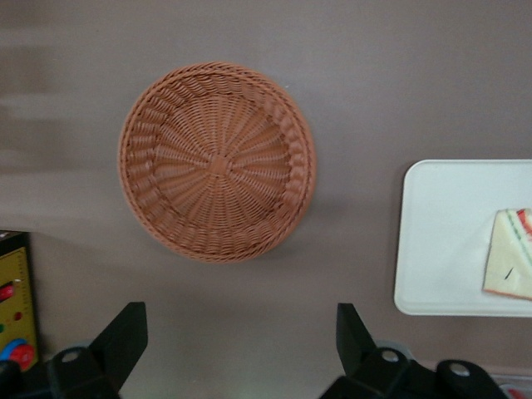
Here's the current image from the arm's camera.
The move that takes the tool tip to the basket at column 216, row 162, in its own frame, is 0.07 metres to the left, 0.06 metres up and 0.36 metres forward.
